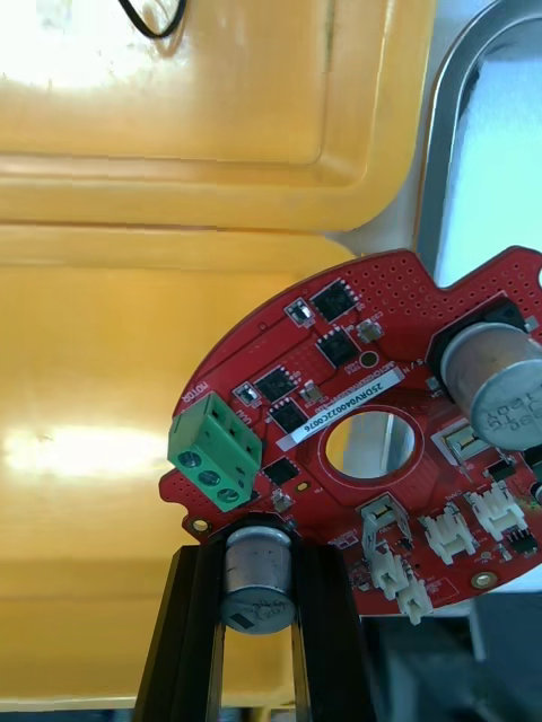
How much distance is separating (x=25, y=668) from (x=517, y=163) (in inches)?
16.66

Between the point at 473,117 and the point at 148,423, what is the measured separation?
0.234 m

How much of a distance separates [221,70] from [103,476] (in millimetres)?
238

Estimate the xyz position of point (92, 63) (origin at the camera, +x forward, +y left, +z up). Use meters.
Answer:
(0.190, 0.073, 0.124)

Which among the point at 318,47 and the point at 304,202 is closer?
the point at 304,202

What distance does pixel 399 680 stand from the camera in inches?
19.75

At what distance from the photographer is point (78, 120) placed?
0.652ft

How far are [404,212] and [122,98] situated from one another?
14.3cm

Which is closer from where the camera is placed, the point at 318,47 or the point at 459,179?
the point at 318,47

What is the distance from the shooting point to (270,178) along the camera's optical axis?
6.64 inches

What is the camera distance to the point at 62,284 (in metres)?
0.229

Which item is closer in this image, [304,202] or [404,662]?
[304,202]

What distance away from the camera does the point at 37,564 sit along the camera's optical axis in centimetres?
31.5

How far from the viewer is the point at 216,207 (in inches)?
6.12

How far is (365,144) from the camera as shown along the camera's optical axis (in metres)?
0.150

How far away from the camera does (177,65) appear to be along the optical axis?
0.630ft

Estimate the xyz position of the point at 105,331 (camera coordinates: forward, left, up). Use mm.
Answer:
(241, 84, 10)
